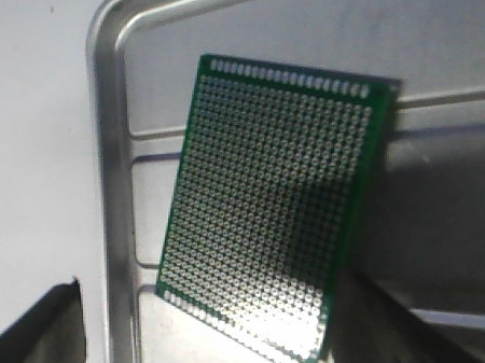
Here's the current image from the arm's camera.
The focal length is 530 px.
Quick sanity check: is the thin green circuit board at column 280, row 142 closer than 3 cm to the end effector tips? No
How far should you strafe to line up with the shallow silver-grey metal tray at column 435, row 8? Best guess: 5.3 cm right.
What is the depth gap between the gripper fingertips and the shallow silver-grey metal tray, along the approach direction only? 3.4 cm.
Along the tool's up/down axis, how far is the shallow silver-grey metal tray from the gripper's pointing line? Around 6.3 cm up, I think.
